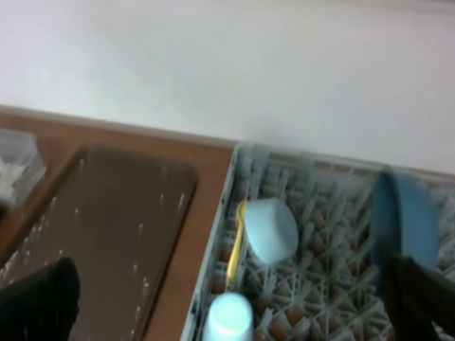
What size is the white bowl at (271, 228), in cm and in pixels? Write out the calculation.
Physical size ≈ 10.3 cm
Edges: (261, 200), (281, 259)
Size in pixels = sqrt((281 - 261)^2 + (259 - 200)^2) = 62 px
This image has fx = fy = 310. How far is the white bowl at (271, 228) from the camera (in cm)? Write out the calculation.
Distance = focal length * physical size / size in pixels = 310 * 10.3 / 62 = 51.5 cm
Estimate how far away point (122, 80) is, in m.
0.702
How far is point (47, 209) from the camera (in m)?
0.635
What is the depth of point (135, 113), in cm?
77.1
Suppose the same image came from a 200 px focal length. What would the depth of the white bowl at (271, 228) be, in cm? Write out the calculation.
Distance = focal length * physical size / size in pixels = 200 * 10.3 / 62 = 33.2 cm
